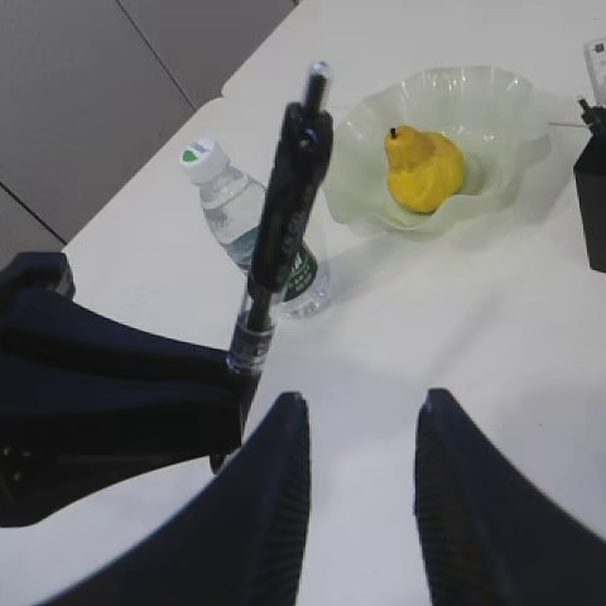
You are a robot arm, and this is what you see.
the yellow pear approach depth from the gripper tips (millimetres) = 439
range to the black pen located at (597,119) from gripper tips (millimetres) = 360
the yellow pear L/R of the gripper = right
